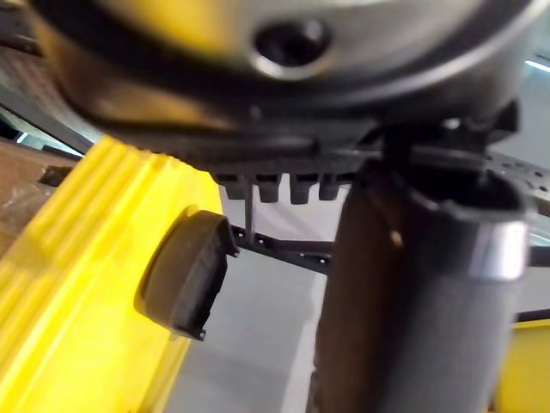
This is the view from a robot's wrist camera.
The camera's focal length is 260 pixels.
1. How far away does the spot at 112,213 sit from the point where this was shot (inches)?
6.8 in
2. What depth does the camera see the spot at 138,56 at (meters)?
0.041 m
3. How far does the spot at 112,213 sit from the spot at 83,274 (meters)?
0.042 m
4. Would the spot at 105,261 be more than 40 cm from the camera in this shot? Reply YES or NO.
NO
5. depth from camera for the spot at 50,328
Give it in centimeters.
14.8 cm
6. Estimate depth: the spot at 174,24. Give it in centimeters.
3.8 cm
